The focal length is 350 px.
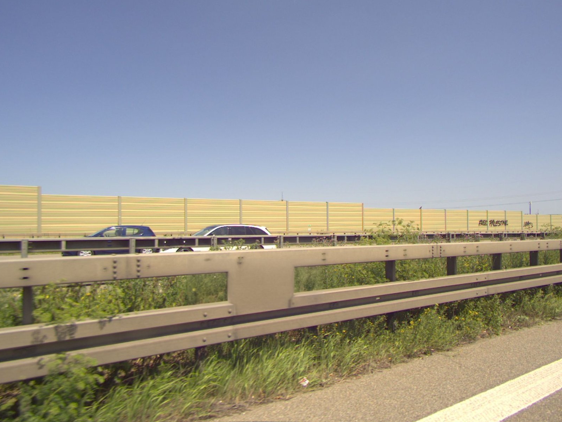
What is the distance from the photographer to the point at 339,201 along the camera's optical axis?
37.2 meters

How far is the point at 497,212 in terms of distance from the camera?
54408 millimetres

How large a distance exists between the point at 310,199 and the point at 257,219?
6.48m

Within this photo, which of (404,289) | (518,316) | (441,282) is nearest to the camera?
(404,289)

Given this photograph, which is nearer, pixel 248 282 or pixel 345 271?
pixel 248 282

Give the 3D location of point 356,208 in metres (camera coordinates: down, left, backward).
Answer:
(-0.29, -8.21, -38.51)

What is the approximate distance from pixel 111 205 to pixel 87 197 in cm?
166

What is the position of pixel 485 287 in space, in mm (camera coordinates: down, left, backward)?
(1064, -2942, -5137)

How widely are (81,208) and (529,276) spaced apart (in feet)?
83.4

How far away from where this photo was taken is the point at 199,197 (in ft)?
93.6

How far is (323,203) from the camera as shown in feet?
118

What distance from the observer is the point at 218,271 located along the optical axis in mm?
3085

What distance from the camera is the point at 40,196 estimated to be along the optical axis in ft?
73.3

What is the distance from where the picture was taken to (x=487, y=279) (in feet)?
17.4

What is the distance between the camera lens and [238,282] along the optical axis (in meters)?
4.19

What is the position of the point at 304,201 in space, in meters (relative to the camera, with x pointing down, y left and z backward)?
(-0.88, -2.24, -34.49)

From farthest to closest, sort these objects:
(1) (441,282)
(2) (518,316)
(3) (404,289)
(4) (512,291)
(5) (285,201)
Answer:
(5) (285,201) → (4) (512,291) → (2) (518,316) → (1) (441,282) → (3) (404,289)

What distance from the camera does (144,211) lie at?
2608 cm

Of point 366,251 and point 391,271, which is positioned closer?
point 366,251

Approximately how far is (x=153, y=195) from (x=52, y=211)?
682 centimetres

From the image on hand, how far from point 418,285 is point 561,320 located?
278 centimetres

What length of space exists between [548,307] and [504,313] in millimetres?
891

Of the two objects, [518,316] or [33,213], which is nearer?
[518,316]
